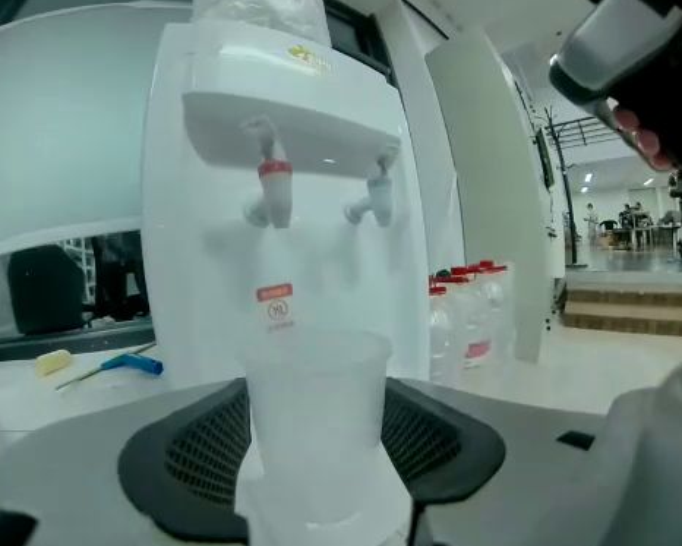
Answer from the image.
range to the pale tap located at <371, 199> = 22 centimeters
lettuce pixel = lettuce not found
